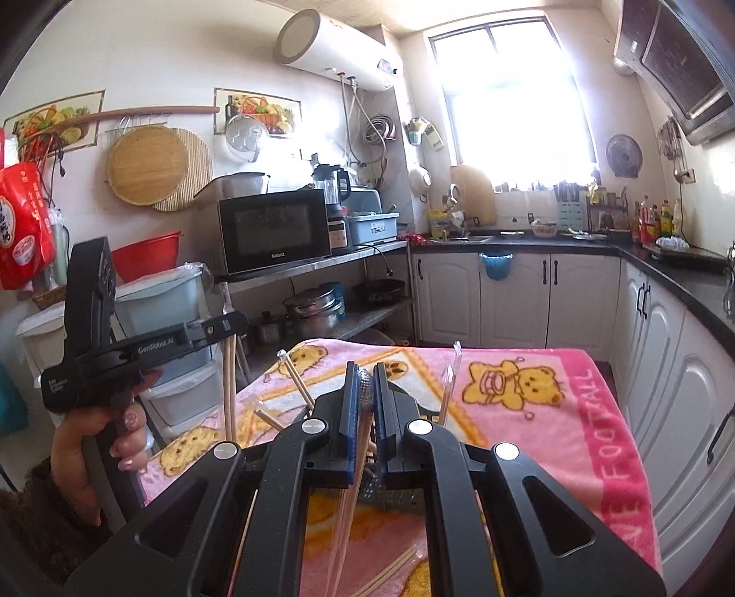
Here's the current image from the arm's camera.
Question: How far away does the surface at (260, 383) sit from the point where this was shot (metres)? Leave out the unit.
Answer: 0.641

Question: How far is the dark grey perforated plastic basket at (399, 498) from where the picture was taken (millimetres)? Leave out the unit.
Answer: 269

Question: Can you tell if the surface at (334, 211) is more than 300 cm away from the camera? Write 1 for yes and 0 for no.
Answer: 0

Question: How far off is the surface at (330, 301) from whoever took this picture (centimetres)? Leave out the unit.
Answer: 121.2

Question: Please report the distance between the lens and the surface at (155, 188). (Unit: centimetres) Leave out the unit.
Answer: 83.8

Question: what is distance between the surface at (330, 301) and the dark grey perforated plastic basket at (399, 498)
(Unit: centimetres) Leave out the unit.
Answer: 98.9

